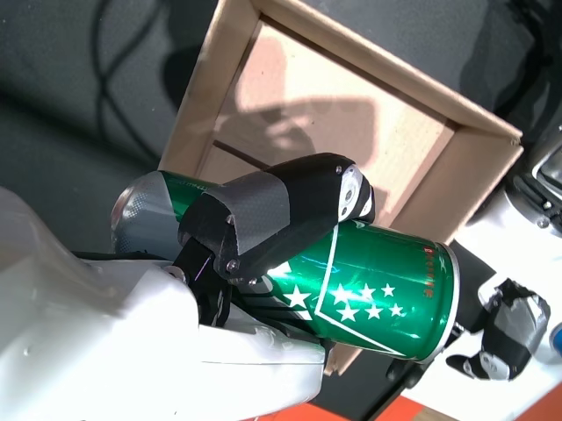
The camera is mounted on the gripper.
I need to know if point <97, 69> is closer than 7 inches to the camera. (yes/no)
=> No
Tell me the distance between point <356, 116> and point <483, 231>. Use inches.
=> 5.2 inches
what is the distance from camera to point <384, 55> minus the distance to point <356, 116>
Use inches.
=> -4.1 inches
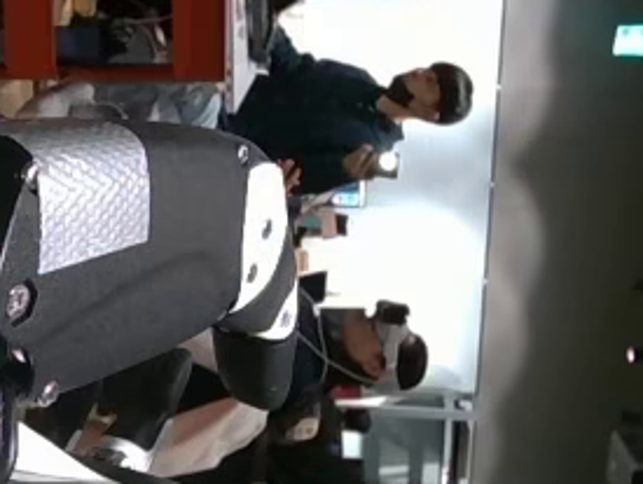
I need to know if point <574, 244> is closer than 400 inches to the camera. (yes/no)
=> Yes
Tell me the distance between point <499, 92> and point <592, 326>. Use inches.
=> 57.9 inches
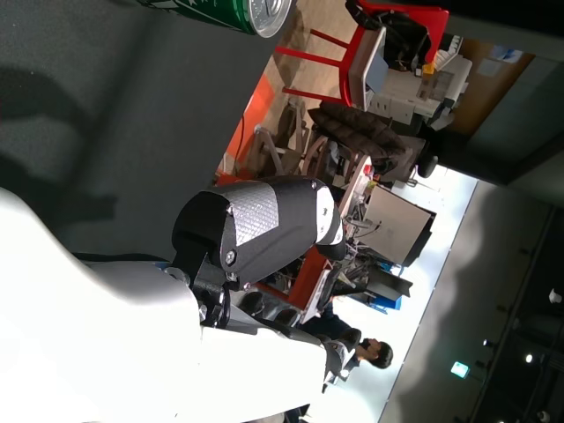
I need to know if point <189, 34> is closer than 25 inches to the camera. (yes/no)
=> Yes
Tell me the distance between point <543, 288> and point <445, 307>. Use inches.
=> 50.4 inches
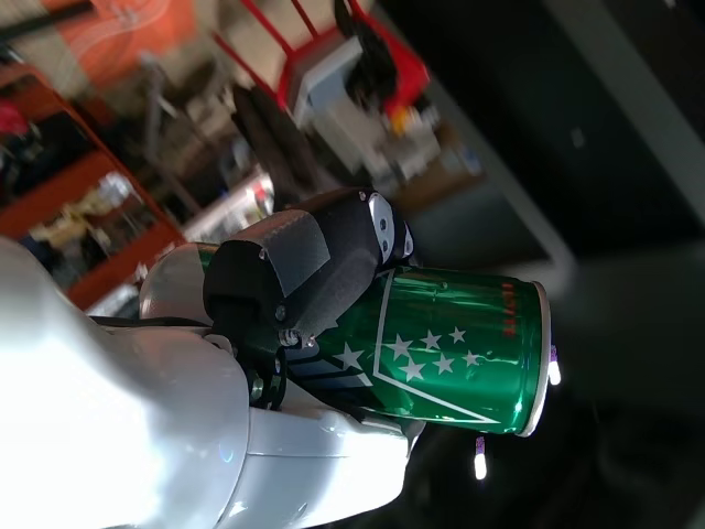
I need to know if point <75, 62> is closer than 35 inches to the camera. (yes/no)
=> No
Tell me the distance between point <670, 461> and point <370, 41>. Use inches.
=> 114.1 inches
